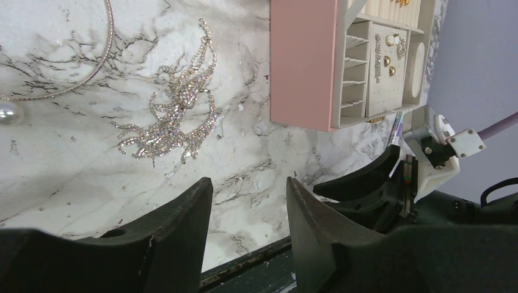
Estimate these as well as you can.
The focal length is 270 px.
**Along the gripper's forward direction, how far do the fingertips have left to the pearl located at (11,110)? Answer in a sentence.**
Measured along the approach axis, the fingertips are short of the pearl located at (11,110) by 1.4 in.

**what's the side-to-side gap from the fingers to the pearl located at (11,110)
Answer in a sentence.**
The horizontal offset in the image from the tool tip to the pearl located at (11,110) is 5.4 in to the left.

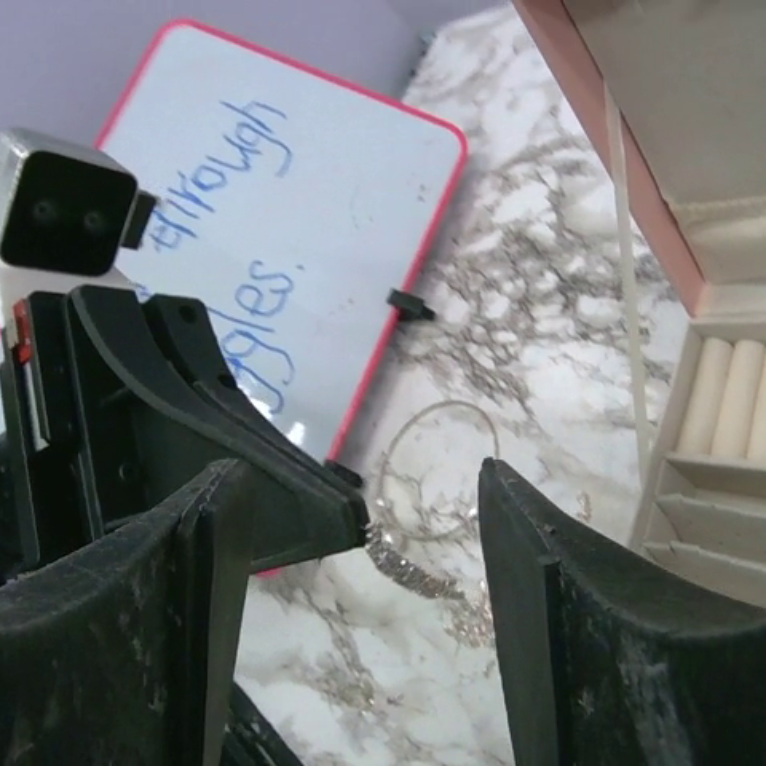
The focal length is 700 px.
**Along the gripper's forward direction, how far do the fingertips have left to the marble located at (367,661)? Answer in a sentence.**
Measured along the approach axis, the fingertips are short of the marble located at (367,661) by 3.2 in.

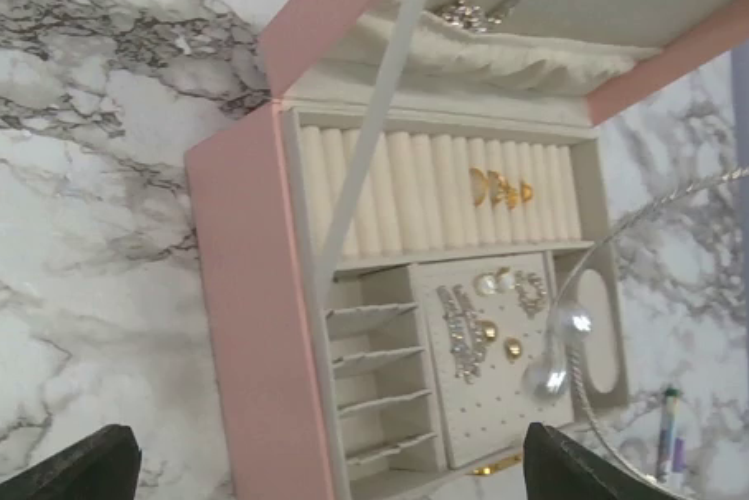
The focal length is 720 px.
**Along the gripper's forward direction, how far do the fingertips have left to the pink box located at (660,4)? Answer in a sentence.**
Measured along the approach axis, the fingertips are short of the pink box by 9.9 in.

